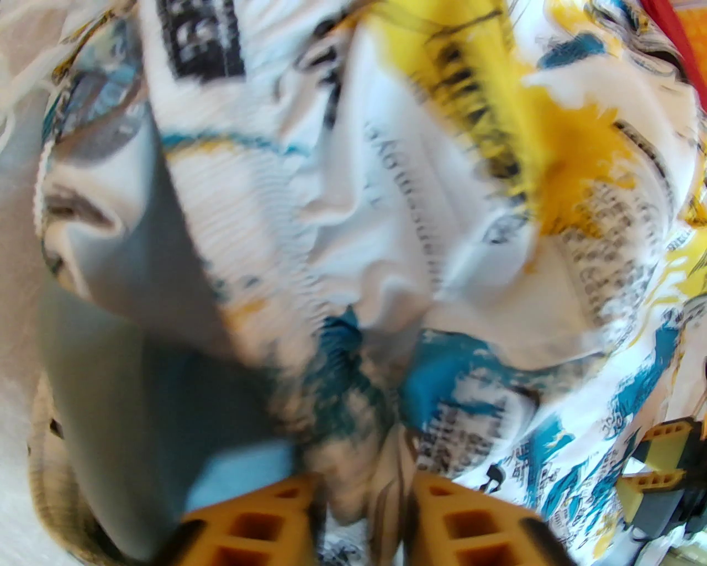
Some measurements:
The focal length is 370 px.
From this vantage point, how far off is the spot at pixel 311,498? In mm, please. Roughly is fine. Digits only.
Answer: 72
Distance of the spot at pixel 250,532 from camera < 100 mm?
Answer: Yes
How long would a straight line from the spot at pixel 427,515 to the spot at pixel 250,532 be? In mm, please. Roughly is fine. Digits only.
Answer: 40
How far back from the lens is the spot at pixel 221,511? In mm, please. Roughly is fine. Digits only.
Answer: 64
